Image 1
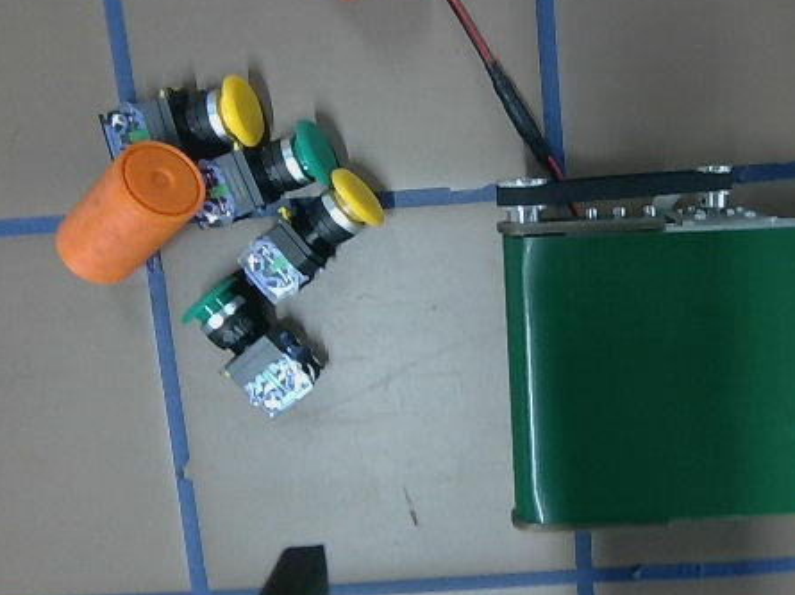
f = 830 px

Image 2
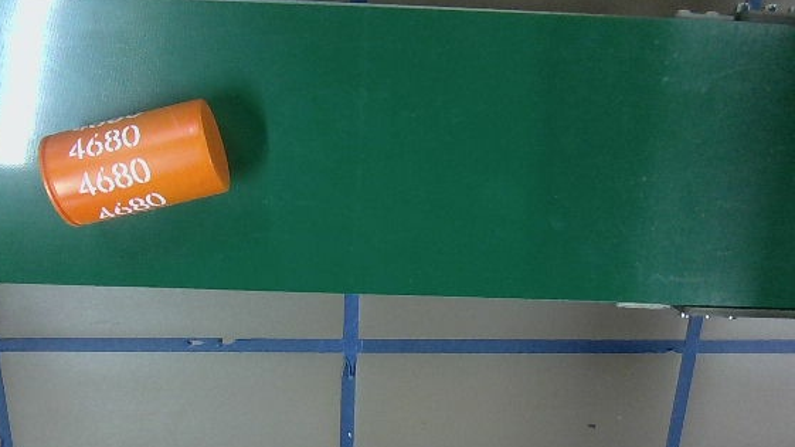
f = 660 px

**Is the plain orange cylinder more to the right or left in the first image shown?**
left

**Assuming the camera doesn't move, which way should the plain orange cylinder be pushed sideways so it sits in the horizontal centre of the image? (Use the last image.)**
right

